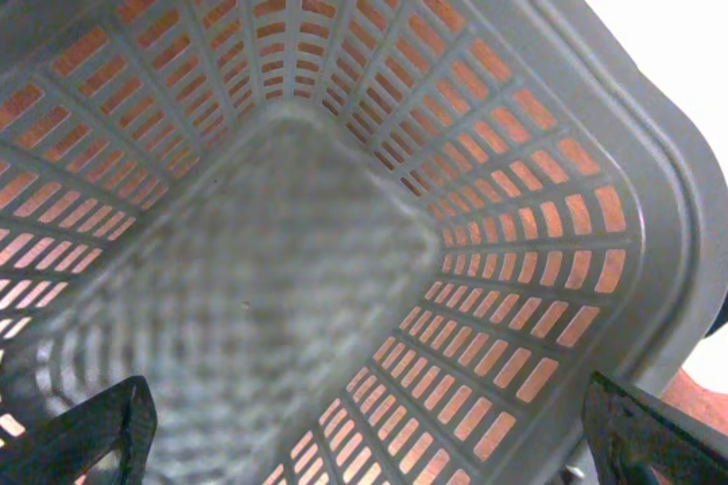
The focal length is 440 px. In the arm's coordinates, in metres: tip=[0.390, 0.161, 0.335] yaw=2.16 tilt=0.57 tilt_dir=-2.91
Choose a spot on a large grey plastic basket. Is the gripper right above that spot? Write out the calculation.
Large grey plastic basket: at (351, 213)
Where the gripper would land: (294, 304)
Gap right in the picture ≈ 0.051 m
Gap up in the picture ≈ 0.086 m
Picture right, in the arm's axes = (cos(yaw), sin(yaw)) = (cos(2.16), sin(2.16)) = (-0.556, 0.831)
Picture up, in the arm's axes = (-sin(yaw), cos(yaw)) = (-0.831, -0.556)
Move = gap right * picture right + gap up * picture up = 0.051 * (-0.556, 0.831) + 0.086 * (-0.831, -0.556) = (-0.100, -0.005) m
Goal = tip + move = (0.390, 0.161) + (-0.100, -0.005) = (0.290, 0.156) m
Length of the move = sqrt((-0.100)^2 + (-0.005)^2) = 0.100 m
Lined up (within 0.02 m)? 0.100 >= 0.02, so no
